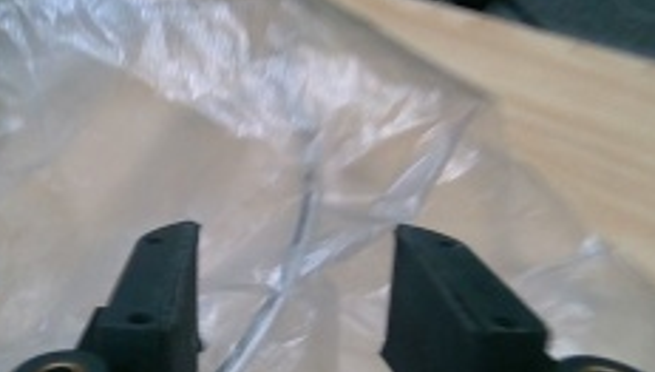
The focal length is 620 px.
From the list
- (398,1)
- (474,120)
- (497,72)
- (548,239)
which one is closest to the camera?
(548,239)

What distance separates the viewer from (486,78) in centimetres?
42.4

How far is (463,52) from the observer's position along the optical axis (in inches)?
17.61

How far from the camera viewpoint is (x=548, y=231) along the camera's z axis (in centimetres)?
32.5

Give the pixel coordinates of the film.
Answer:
(282, 177)

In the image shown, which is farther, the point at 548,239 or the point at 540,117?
the point at 540,117

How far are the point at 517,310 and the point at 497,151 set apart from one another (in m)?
0.30

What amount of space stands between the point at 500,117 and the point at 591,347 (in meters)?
0.16

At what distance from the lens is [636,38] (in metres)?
1.62

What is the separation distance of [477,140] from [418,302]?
29.8 centimetres

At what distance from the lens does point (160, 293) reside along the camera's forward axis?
76 millimetres

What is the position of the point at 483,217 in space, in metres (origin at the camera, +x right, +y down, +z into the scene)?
(0.079, 0.017, 0.333)

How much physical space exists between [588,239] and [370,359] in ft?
0.43

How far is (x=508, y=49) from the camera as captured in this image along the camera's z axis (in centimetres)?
44.5

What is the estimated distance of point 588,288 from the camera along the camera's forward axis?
0.30 meters

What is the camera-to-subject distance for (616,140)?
37.3 cm

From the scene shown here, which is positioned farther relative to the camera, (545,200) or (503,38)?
(503,38)

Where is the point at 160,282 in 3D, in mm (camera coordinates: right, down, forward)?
(-22, 13, 79)
